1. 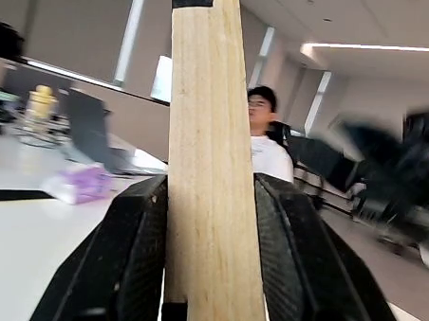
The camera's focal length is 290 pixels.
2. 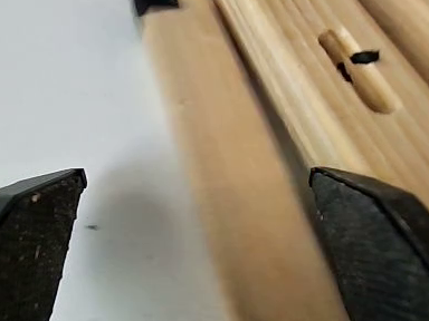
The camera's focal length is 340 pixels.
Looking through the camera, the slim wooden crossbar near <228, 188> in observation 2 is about 97 millimetres away.
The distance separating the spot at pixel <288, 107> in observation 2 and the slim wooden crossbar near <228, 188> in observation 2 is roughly 35 millimetres.
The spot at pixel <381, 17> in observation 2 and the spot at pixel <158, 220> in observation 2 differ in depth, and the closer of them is the spot at pixel <158, 220> in observation 2.
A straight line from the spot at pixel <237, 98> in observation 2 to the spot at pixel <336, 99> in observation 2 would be 30 millimetres long.
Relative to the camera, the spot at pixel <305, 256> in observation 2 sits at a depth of 91 millimetres.
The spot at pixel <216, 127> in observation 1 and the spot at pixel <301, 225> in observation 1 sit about 46 millimetres from each other.
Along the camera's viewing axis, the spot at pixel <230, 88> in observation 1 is 104 millimetres out.
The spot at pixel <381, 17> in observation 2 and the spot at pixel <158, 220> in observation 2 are 107 millimetres apart.
